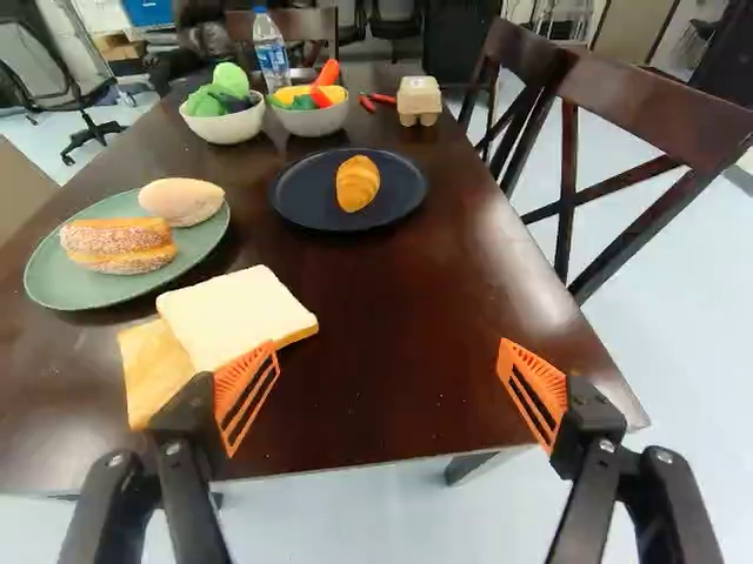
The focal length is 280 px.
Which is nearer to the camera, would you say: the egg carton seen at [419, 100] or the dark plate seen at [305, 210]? The dark plate
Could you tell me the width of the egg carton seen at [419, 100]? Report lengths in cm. 9.8 centimetres
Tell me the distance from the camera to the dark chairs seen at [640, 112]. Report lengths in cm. 40.0 centimetres
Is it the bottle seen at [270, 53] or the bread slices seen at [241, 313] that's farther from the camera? The bottle
